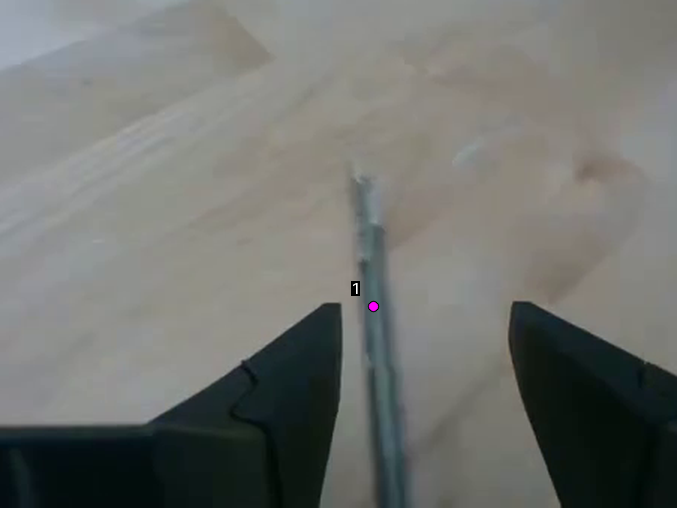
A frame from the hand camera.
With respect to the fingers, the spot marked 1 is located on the left.
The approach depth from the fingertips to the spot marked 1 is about 1.4 in.
